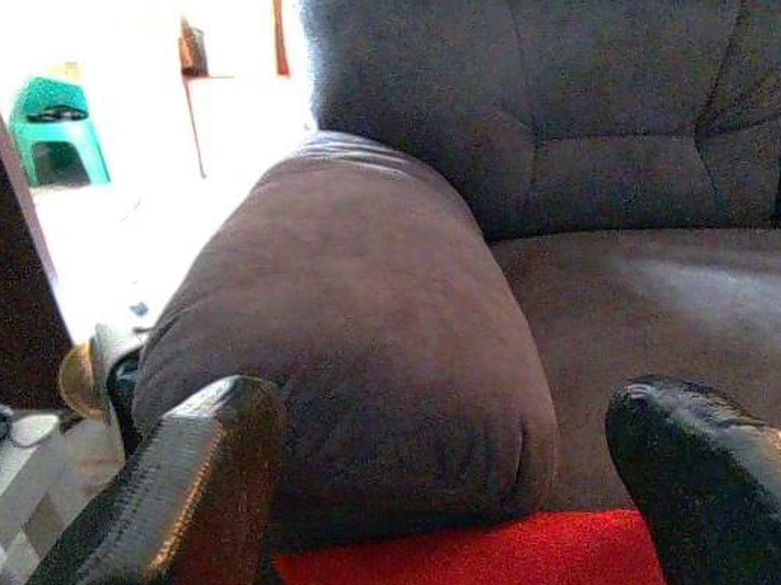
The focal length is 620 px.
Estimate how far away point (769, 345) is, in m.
0.528
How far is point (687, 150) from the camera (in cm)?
82.3
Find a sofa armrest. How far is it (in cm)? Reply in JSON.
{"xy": [351, 287], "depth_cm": 36.8}
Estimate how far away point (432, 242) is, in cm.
46.9
